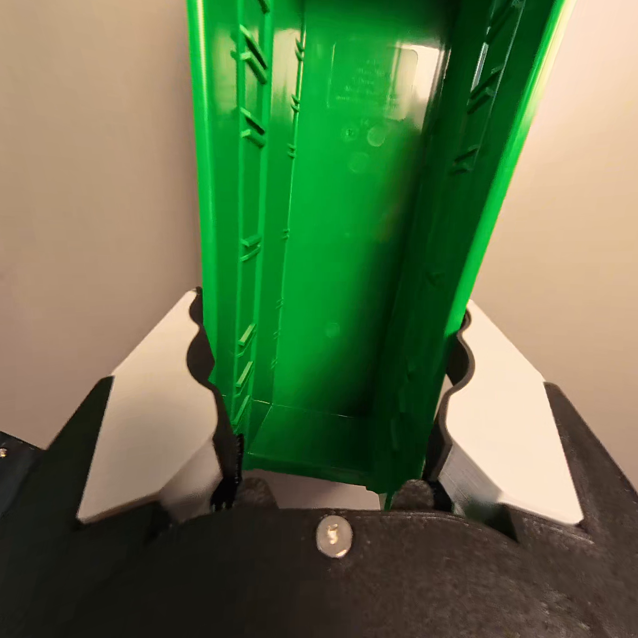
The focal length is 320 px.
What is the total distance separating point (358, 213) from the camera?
176mm

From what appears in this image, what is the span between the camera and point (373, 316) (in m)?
0.20

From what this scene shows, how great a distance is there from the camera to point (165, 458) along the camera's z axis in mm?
67

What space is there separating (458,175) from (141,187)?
0.631 ft

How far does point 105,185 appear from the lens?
8.37 inches

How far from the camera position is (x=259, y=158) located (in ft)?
0.45

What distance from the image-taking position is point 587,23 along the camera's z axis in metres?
0.15

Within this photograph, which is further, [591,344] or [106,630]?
[591,344]

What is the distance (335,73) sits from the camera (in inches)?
6.09

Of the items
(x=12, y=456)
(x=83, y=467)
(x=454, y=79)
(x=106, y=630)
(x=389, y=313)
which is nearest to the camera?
(x=106, y=630)

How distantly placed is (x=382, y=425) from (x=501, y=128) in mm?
153

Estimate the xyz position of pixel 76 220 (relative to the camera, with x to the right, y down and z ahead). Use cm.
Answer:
(-16.3, -6.6, 22.4)

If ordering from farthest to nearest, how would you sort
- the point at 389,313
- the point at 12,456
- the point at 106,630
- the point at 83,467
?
the point at 12,456, the point at 389,313, the point at 83,467, the point at 106,630

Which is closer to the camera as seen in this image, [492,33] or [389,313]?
[492,33]

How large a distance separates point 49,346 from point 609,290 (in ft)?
1.33

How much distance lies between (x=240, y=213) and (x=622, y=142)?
0.673 ft

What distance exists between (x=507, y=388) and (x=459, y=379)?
1.8 centimetres

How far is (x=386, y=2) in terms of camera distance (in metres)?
0.14

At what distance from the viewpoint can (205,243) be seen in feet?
0.37

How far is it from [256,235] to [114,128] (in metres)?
0.13

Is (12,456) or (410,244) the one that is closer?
(410,244)

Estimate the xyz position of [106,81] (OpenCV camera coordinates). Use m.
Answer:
(-0.122, -0.137, 0.190)

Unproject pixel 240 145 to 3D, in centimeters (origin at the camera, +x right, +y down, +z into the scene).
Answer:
(-2.8, -6.4, 11.8)
